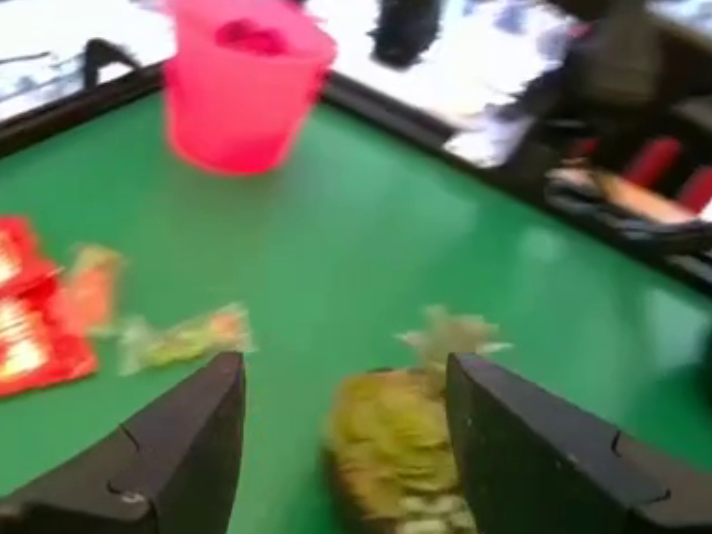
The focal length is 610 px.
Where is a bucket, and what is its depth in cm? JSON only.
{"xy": [248, 70], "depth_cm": 45.8}
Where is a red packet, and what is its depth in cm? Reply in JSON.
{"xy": [10, 347], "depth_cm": 34.0}
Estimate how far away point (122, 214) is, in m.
0.460
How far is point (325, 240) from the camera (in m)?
0.497
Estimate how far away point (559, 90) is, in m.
0.554
